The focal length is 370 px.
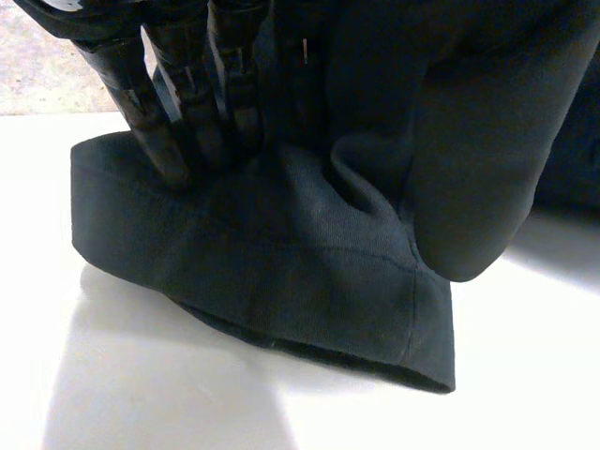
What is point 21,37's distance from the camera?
1.703 feet
